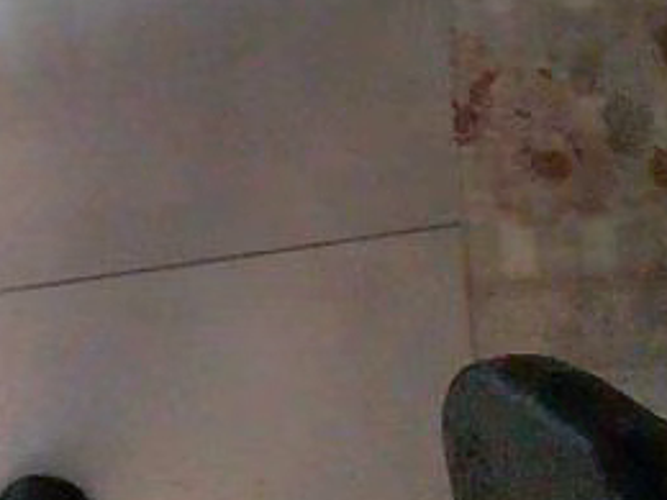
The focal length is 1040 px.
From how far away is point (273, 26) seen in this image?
668 mm

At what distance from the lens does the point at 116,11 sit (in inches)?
25.43

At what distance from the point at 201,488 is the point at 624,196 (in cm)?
32.7

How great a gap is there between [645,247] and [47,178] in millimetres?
381

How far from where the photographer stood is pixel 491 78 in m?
0.696

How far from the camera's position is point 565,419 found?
86mm

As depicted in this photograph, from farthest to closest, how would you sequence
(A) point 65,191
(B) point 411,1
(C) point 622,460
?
(B) point 411,1 → (A) point 65,191 → (C) point 622,460

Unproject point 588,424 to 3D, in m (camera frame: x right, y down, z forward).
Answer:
(0.019, 0.014, 0.085)

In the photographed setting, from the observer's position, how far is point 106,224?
24.88 inches

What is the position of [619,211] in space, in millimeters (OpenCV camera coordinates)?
(178, -23, 702)

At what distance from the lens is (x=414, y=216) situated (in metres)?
0.676

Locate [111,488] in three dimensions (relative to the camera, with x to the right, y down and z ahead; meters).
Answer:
(-0.135, 0.146, 0.616)

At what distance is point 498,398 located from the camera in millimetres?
97

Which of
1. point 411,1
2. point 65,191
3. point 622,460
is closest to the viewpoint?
point 622,460

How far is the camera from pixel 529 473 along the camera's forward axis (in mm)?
91

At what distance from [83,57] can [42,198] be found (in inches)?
3.65

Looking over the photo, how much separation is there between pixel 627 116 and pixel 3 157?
0.398 meters

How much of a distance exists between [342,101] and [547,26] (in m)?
0.143

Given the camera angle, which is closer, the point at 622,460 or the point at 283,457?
the point at 622,460

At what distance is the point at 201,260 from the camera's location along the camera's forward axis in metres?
0.643

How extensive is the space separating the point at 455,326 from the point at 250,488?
16.4cm

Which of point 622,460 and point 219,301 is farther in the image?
point 219,301

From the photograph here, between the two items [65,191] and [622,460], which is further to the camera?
[65,191]
